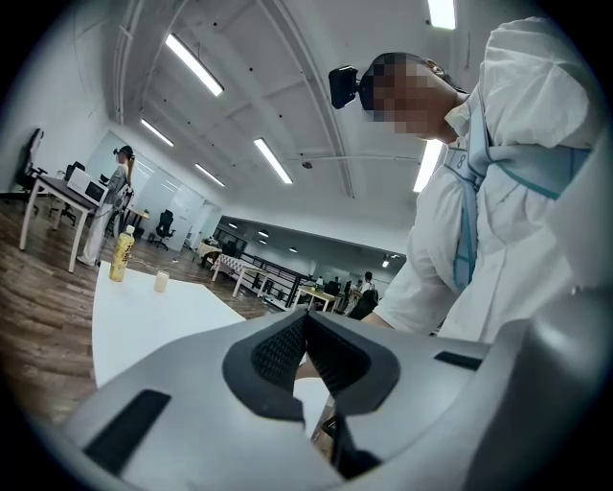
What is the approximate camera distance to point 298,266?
538.5cm

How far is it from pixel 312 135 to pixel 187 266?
4385mm

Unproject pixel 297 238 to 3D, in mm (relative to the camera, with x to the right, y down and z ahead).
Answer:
(-356, -188, 5611)

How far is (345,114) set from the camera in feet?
5.777

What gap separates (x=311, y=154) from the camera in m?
2.910

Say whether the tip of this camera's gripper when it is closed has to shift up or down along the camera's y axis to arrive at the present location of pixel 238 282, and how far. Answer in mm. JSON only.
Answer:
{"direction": "down", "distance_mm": 793}

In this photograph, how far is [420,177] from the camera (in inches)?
63.01

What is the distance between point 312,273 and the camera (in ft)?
17.042

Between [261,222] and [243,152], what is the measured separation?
2162mm

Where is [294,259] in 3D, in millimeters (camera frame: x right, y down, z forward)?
(-459, 620, 5480)

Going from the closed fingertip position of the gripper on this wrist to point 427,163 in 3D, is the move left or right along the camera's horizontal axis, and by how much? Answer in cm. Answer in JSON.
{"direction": "right", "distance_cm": 149.5}

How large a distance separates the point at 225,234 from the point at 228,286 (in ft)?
10.383

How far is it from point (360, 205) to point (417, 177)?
1.818 m

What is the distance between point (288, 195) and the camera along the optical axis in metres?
4.445

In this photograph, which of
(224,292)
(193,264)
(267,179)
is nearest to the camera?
(224,292)

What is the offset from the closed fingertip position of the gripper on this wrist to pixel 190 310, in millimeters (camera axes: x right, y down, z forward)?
(-461, 208, 336)

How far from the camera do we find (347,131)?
2.036 meters

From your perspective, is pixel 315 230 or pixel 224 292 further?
pixel 315 230

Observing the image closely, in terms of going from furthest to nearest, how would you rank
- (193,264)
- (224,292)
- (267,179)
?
1. (267,179)
2. (193,264)
3. (224,292)

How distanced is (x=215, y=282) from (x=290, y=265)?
2.806 metres

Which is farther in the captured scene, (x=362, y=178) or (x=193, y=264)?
(x=193, y=264)

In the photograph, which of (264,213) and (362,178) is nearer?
(362,178)

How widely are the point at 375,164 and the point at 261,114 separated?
244.3 centimetres

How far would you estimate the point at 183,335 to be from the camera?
0.300 meters

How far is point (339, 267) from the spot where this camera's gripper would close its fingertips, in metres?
5.074

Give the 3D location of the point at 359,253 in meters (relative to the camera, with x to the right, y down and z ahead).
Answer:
(1.843, 0.366, 4.861)

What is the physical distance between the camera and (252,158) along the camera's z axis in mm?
3682
